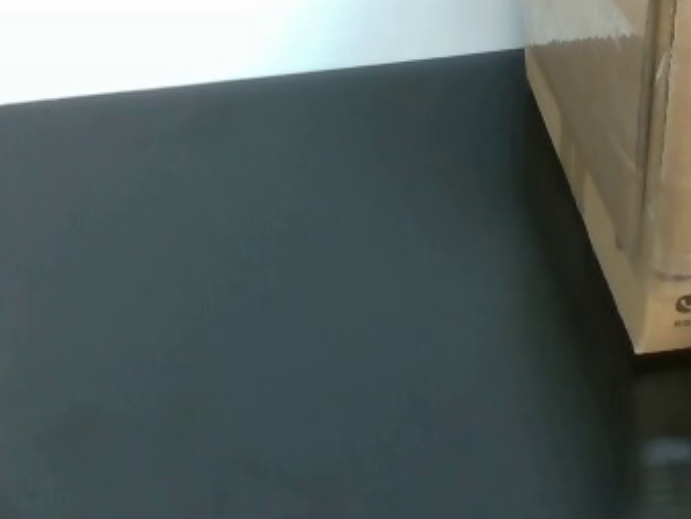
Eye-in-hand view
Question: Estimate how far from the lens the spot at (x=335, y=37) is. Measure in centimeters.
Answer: 64.8 centimeters

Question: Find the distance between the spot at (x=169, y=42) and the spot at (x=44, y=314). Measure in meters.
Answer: 0.190 meters

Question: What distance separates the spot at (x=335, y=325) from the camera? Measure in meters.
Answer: 0.489 meters

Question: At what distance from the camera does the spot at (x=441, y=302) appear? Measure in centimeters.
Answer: 49.4 centimeters

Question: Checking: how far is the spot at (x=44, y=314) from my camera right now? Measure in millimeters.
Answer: 510 millimeters

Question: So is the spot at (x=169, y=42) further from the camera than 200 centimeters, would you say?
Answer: no

